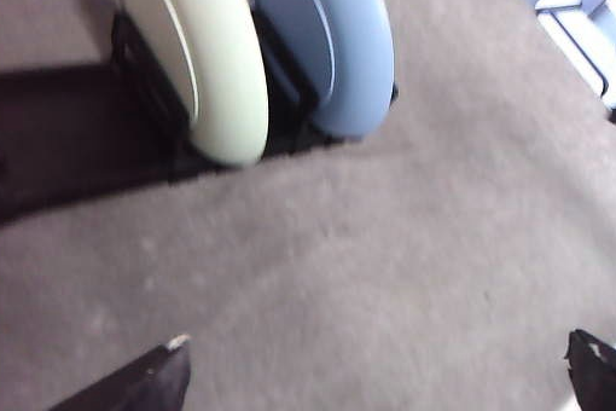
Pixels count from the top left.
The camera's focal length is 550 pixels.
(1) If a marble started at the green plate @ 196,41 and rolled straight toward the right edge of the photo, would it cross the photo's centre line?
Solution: Yes.
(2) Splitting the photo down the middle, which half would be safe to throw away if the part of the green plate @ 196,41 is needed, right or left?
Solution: Right.
